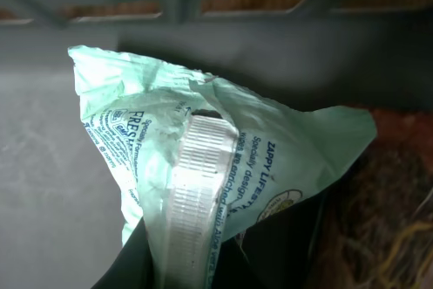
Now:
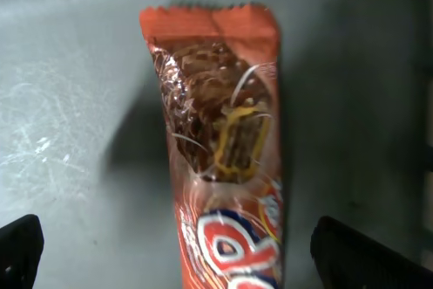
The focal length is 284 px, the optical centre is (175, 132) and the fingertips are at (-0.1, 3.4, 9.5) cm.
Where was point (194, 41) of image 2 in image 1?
[386, 147]
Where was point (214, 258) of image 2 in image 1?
out of view
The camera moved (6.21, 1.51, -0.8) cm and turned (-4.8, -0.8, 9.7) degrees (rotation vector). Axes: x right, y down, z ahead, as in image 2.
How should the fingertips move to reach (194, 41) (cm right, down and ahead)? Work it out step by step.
Match in image 1: (386, 147)
Lens distortion: small
With the camera's turn undone = (386, 147) rotated by (4.8, 0.8, -9.7) degrees = (391, 87)
Shift in x = 391 - 194 = 197 px
Pixels from centre = 391 - 175 = 216 px
Depth = (focal length * move right - pixels from centre * move ahead) / shift = (284 * 6.21 - 216 * (-0.8)) / 197 = (1763.64 - (-172.8)) / 197 = 1936.44 / 197 = 9.8 cm
Right of the camera = (x - centre x) * depth / focal length = (194 - 175) * 9.8 / 284 = 0.7 cm
Down from the camera = (y - centre y) * depth / focal length = (41 - 132) * 9.8 / 284 = -3.1 cm
Offset = (right, down, depth) - fingertips = (0.7, -3.1, 9.8) - (-0.1, 3.4, 9.5) = (0.8, -6.5, 0.3) cm
Between the fingers? no
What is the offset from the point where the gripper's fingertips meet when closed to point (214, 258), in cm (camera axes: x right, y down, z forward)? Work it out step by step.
Match in image 1: out of view, so can't triangulate
Depth: about 11.4 cm
Right of the camera = (x - centre x) * depth / focal length = (214 - 175) * 11.4 / 284 = 1.6 cm
Down from the camera = (y - centre y) * depth / focal length = (258 - 132) * 11.4 / 284 = 5.1 cm
Offset = (right, down, depth) - fingertips = (1.6, 5.1, 11.4) - (-0.1, 3.4, 9.5) = (1.7, 1.7, 1.9) cm
Between the fingers? no
